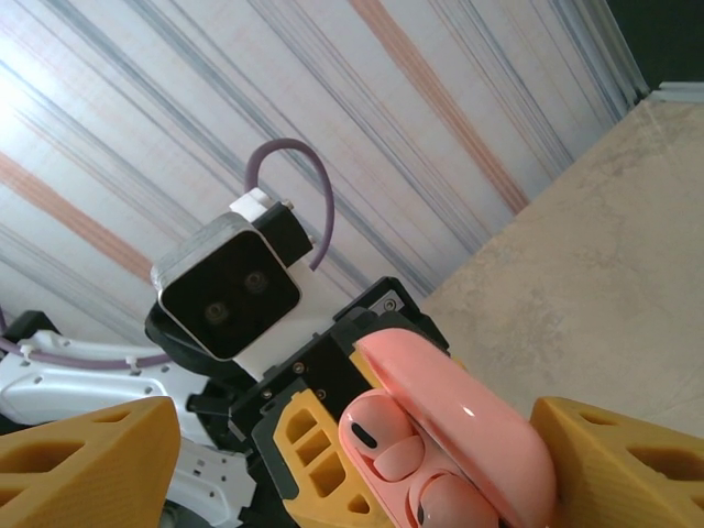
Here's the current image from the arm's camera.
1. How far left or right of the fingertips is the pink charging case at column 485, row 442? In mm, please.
24 mm right
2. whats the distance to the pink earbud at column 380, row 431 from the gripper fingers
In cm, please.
1.0 cm
